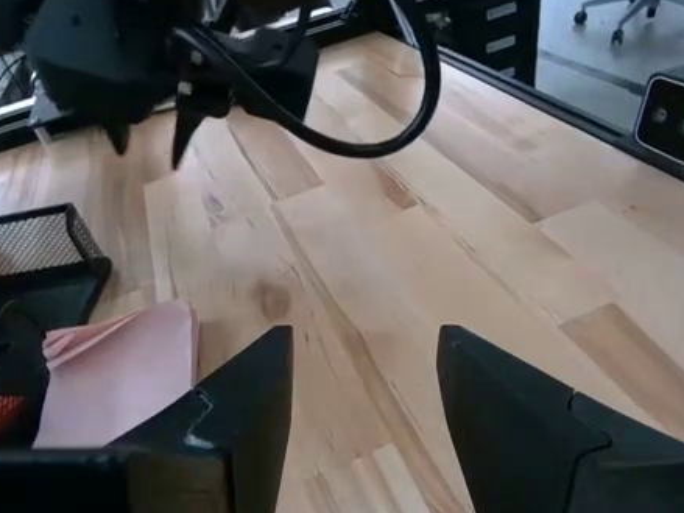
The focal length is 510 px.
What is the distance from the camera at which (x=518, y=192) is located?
0.328 metres

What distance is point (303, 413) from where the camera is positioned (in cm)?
22.8

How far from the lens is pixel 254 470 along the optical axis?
0.069 metres

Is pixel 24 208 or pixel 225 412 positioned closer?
pixel 225 412

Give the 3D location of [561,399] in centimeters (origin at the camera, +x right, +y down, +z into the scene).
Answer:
(3.1, 2.0, 7.2)

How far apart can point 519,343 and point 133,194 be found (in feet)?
1.105

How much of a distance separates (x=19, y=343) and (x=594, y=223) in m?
0.317

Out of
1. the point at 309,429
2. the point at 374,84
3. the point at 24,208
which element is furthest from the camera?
the point at 374,84

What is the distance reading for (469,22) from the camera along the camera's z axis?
0.677 metres

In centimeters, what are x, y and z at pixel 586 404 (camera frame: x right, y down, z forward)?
(3.4, 2.1, 7.1)

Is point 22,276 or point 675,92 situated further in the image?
point 22,276

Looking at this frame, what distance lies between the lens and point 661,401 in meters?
0.203

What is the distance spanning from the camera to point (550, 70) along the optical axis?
2.331 meters

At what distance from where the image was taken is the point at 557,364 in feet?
0.738

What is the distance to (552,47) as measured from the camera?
2528 millimetres

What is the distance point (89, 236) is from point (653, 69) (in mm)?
2458

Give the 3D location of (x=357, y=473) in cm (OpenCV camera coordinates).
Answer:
(0.6, 8.8, 20.2)

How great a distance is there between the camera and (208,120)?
0.523m

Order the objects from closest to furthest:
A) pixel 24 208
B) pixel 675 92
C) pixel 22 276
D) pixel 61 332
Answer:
pixel 61 332 < pixel 675 92 < pixel 22 276 < pixel 24 208

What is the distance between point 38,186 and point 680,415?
523 millimetres

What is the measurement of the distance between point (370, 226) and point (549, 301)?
0.396 ft

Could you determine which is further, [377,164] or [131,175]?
[131,175]

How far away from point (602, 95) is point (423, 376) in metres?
2.203
